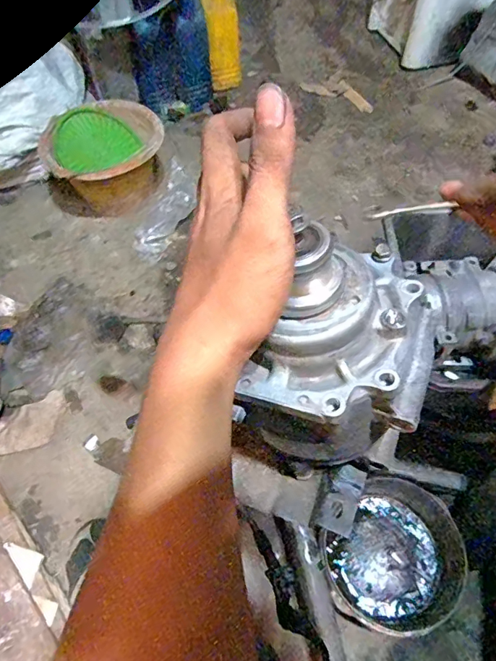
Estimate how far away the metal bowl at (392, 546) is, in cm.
64.4
